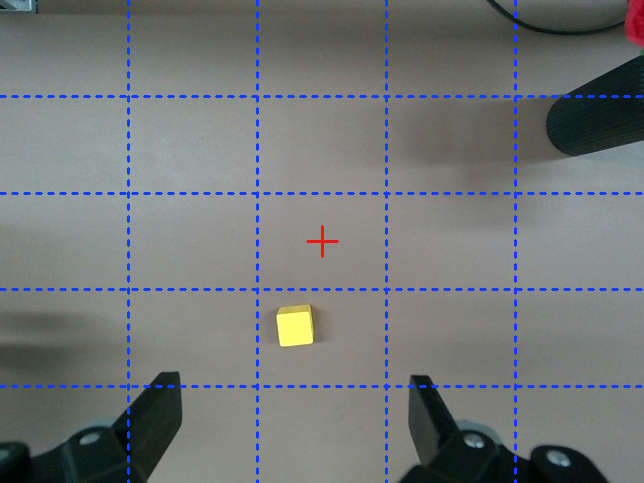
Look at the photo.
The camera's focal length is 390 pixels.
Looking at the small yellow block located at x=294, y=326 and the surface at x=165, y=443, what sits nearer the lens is the surface at x=165, y=443.
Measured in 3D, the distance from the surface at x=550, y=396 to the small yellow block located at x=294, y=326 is forty-three centimetres.
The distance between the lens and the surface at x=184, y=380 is sixty-four centimetres.
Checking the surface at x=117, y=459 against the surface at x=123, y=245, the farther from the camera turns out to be the surface at x=123, y=245.
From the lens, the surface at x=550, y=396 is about sixty-three centimetres away.
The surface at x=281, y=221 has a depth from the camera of sixty-one centimetres.
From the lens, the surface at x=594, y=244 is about sixty centimetres away.
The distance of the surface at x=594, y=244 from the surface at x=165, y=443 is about sixty-seven centimetres.
